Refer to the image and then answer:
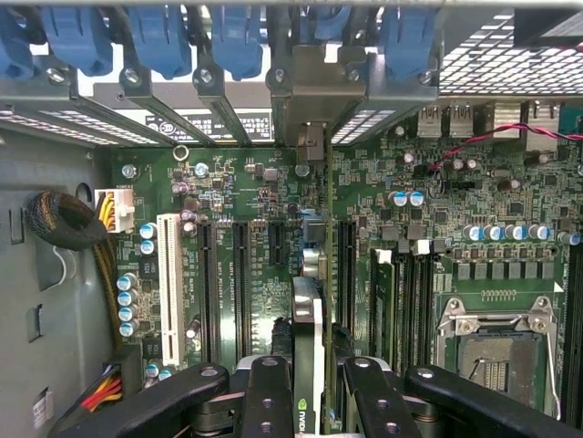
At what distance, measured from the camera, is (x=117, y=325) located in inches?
8.26

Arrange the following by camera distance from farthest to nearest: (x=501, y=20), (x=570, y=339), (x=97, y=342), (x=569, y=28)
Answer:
(x=570, y=339) → (x=97, y=342) → (x=501, y=20) → (x=569, y=28)

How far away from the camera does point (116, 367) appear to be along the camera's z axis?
0.193 metres

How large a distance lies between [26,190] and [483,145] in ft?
0.764

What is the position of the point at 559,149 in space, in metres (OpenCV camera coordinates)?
(0.162, -0.044, 0.213)

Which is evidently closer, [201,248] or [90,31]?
[90,31]

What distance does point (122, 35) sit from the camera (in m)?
0.091

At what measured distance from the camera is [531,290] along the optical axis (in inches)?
8.62

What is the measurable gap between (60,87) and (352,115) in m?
0.087

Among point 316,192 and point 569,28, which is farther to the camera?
point 316,192

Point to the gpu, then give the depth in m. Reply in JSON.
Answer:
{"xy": [309, 364], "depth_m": 0.127}

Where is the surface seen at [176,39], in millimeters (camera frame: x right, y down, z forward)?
(-27, -44, 85)

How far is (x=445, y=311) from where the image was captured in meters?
0.218

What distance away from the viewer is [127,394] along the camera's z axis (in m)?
0.195

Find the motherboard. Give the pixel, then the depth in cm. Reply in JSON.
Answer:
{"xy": [273, 200], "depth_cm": 21.0}

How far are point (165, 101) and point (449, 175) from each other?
0.167 metres

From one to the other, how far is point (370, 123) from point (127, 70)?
87 mm

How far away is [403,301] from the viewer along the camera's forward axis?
0.216m

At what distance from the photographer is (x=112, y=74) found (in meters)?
0.097
